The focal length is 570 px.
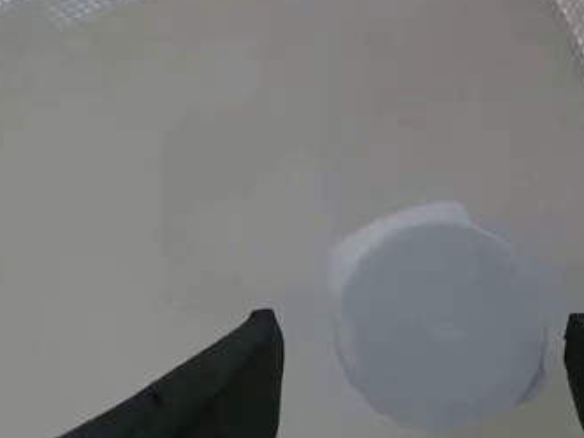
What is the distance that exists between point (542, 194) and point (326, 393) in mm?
96

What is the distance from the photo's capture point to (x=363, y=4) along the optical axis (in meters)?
0.200

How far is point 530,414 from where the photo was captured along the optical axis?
17.0 cm

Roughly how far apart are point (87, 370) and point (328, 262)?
8.8 cm

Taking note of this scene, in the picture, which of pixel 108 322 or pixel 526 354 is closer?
pixel 526 354

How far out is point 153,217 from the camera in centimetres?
20.4

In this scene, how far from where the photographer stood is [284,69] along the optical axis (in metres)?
0.202

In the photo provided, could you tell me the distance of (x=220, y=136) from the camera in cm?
20.3

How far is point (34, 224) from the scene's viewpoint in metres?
0.211

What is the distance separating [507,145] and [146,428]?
15.3 cm

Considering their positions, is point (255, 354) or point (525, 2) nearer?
point (255, 354)

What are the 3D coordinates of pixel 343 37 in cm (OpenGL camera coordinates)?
(1.8, 6.3, -19.9)

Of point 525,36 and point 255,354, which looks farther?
point 525,36

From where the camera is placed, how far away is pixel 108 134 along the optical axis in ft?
0.692

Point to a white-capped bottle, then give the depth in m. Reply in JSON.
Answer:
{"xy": [440, 315], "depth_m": 0.107}

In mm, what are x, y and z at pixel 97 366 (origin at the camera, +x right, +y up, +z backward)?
(-64, -49, -200)

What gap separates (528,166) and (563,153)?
1.2cm

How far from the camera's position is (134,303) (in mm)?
201
